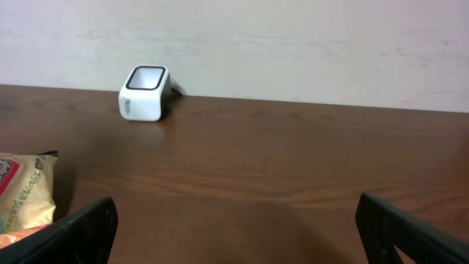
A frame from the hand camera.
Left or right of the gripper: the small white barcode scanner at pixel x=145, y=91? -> I'd say left.
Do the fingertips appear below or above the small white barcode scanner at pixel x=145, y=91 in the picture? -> The fingertips appear below the small white barcode scanner at pixel x=145, y=91 in the picture.
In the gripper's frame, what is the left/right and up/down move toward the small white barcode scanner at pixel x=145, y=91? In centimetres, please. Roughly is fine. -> Move 18 centimetres to the left and 5 centimetres down.
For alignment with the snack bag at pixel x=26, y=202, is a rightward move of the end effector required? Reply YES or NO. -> NO.
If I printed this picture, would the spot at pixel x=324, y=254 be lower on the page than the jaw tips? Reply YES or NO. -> YES.
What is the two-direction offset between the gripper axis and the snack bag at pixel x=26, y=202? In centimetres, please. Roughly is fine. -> In the gripper's own frame, pointing the fingers straight at the snack bag at pixel x=26, y=202 calls for a shift of 23 centimetres to the left and 11 centimetres down.
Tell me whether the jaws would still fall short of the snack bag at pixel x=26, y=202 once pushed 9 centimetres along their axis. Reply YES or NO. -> YES.
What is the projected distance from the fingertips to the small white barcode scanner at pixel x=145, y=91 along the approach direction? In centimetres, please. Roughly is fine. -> Still 39 centimetres.
